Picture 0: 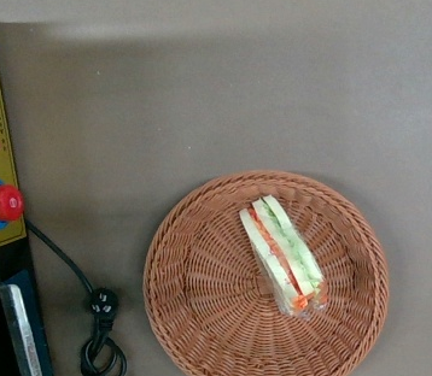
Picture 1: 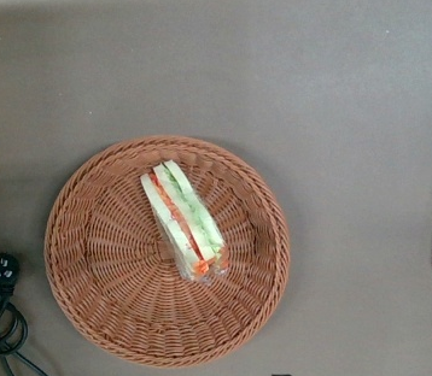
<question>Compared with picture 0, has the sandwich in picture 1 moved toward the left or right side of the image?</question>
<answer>left</answer>
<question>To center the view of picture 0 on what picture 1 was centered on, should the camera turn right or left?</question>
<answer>right</answer>
